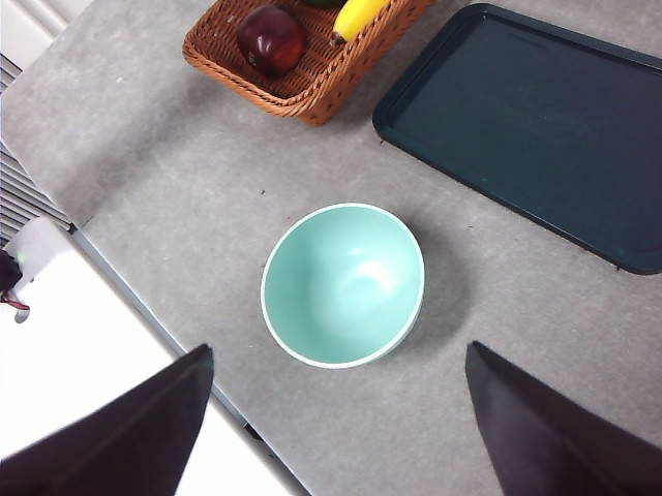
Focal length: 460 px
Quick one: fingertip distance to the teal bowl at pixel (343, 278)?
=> About 260 millimetres from the teal bowl at pixel (343, 278).
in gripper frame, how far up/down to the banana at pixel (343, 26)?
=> In the gripper's own frame, the vertical correction needed to align with the banana at pixel (343, 26) is 105 millimetres up.
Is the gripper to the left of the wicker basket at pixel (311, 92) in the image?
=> No
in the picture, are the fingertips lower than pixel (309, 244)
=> Yes.
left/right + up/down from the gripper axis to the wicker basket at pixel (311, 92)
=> To center the wicker basket at pixel (311, 92) on the tool axis, the gripper moves 23 millimetres to the left and 51 millimetres up.
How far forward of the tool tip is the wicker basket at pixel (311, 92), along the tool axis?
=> 310 millimetres in the pointing direction.
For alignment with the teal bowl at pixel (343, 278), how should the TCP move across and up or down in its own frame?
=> The sideways and vertical offset from the gripper's axis to the teal bowl at pixel (343, 278) is 3 millimetres to the right and 91 millimetres down.
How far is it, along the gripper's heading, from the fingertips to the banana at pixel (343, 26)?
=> It's 367 millimetres.
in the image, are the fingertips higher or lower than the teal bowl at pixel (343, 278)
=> The fingertips are lower in the image.
